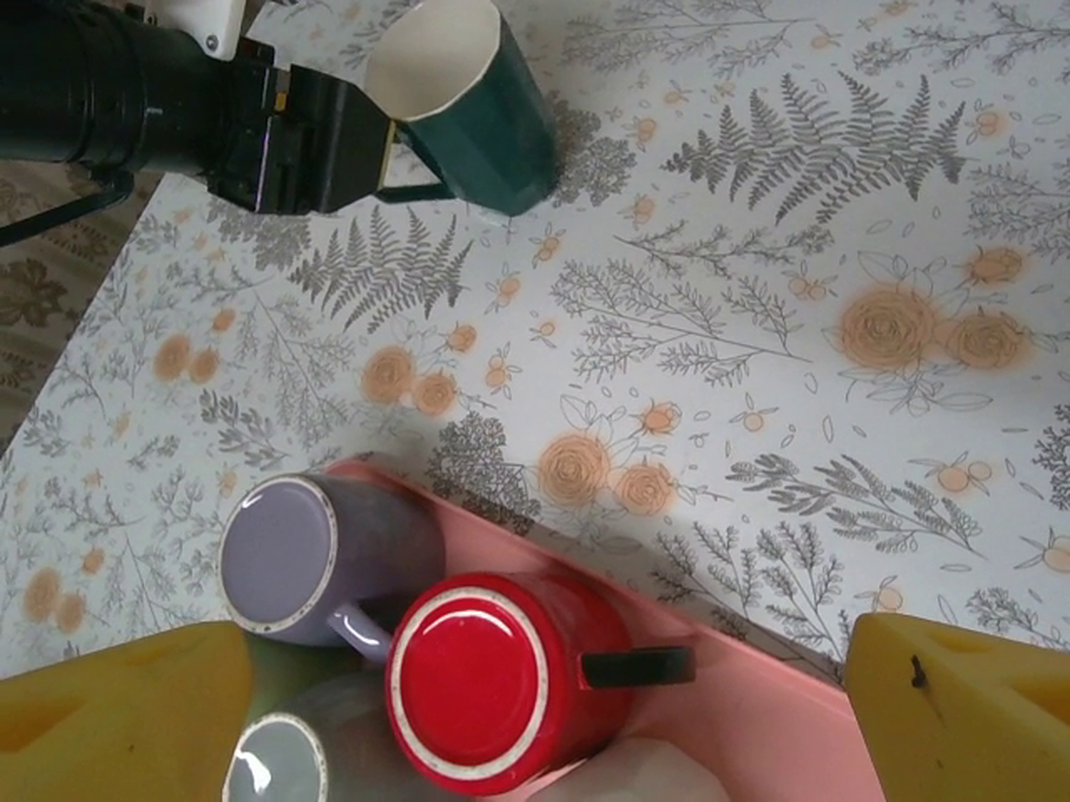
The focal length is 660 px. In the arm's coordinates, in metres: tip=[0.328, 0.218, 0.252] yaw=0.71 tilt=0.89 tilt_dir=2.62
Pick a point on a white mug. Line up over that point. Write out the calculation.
White mug: pixel (325, 747)
Where the gripper would land: (740, 658)
Gap right in the picture ≈ -0.147 m
Gap up in the picture ≈ -0.030 m
Picture right, in the arm's axes = (cos(yaw), sin(yaw)) = (cos(0.71), sin(0.71)) = (0.758, 0.652)
Picture up, in the arm's axes = (-sin(yaw), cos(yaw)) = (-0.652, 0.758)
Move = gap right × picture right + gap up × picture up = -0.147 × (0.758, 0.652) + (-0.030) × (-0.652, 0.758) = (-0.092, -0.119) m
New position = tip + move = (0.328, 0.218) + (-0.092, -0.119) = (0.236, 0.099) m
Distance to move = √((-0.092)² + (-0.119)²) = 0.150 m
Already lined up (within 0.02 m)? 0.150 ≥ 0.02, so no
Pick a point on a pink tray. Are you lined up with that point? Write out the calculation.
Pink tray: pixel (766, 727)
Where the gripper would land: (740, 658)
Gap right in the picture ≈ 0.007 m
Gap up in the picture ≈ -0.029 m
Picture right, in the arm's axes = (cos(yaw), sin(yaw)) = (cos(0.71), sin(0.71)) = (0.758, 0.652)
Picture up, in the arm's axes = (-sin(yaw), cos(yaw)) = (-0.652, 0.758)
Move = gap right × picture right + gap up × picture up = 0.007 × (0.758, 0.652) + (-0.029) × (-0.652, 0.758) = (0.024, -0.017) m
New position = tip + move = (0.328, 0.218) + (0.024, -0.017) = (0.352, 0.201) m
Distance to move = √(0.024² + (-0.017)²) = 0.029 m
Lined up (within 0.02 m)? 0.029 ≥ 0.02, so no
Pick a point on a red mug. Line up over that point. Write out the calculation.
Red mug: pixel (514, 669)
Where the gripper would land: (740, 658)
Gap right in the picture ≈ -0.074 m
Gap up in the picture ≈ -0.003 m
Picture right, in the arm's axes = (cos(yaw), sin(yaw)) = (cos(0.71), sin(0.71)) = (0.758, 0.652)
Picture up, in the arm's axes = (-sin(yaw), cos(yaw)) = (-0.652, 0.758)
Move = gap right × picture right + gap up × picture up = -0.074 × (0.758, 0.652) + (-0.003) × (-0.652, 0.758) = (-0.054, -0.051) m
New position = tip + move = (0.328, 0.218) + (-0.054, -0.051) = (0.274, 0.167) m
Distance to move = √((-0.054)² + (-0.051)²) = 0.074 m
Already lined up (within 0.02 m)? 0.074 ≥ 0.02, so no
